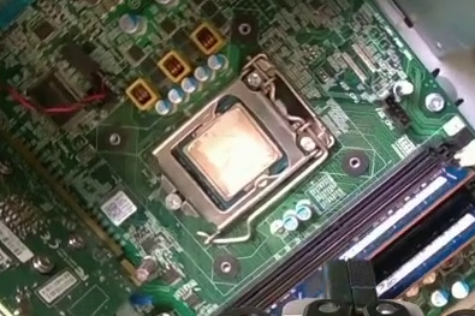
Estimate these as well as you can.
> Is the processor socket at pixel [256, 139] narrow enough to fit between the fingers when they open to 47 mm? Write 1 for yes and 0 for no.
0
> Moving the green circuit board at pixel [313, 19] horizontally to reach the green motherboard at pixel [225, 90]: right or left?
left
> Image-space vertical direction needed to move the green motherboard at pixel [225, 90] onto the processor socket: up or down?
down
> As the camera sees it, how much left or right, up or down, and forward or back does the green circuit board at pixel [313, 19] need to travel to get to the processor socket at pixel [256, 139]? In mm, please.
24 mm to the left, 51 mm down, 0 mm forward
